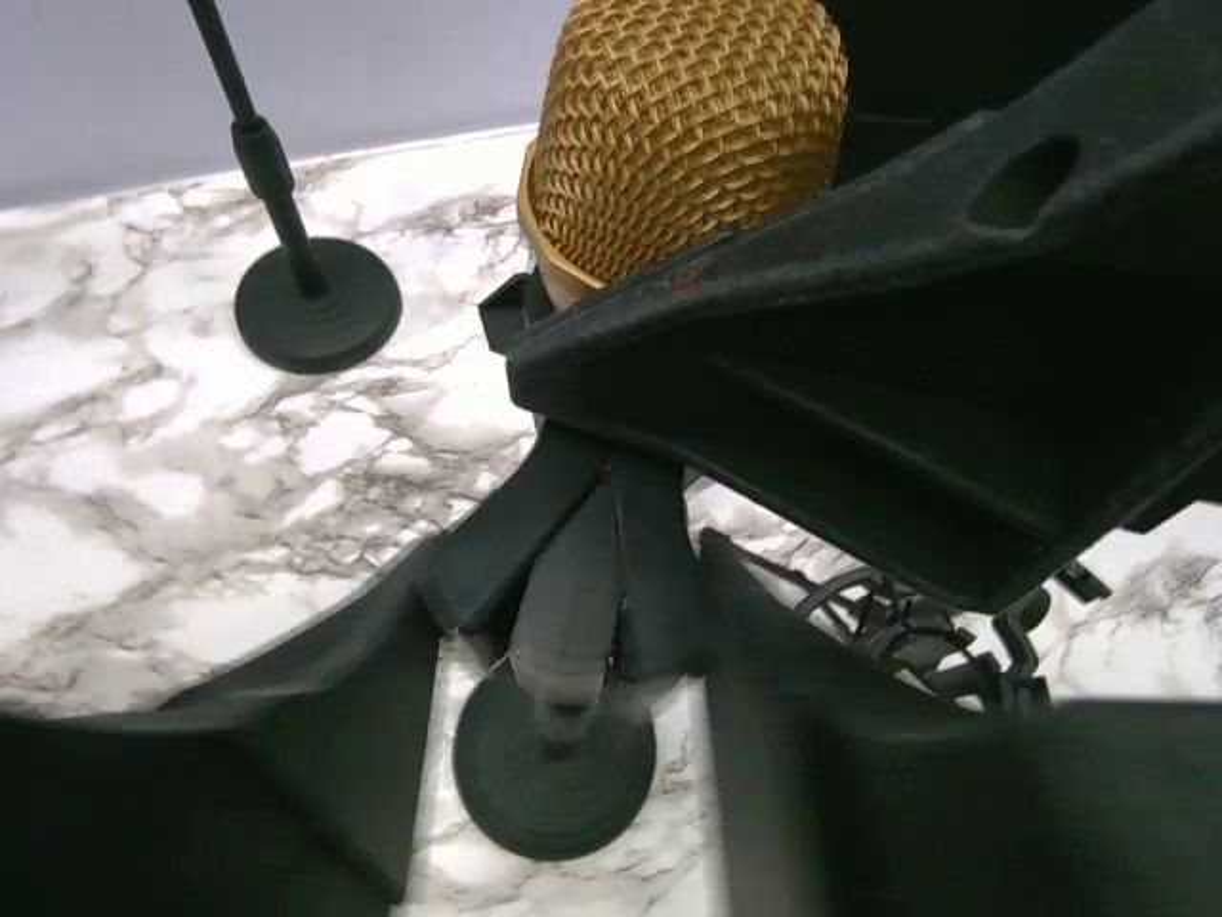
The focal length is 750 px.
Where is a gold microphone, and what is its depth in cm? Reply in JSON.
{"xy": [694, 119], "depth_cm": 9.5}
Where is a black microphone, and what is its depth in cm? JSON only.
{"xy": [319, 300], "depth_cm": 50.3}
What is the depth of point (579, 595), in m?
0.111
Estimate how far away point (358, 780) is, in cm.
8.3
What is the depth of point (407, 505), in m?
0.463
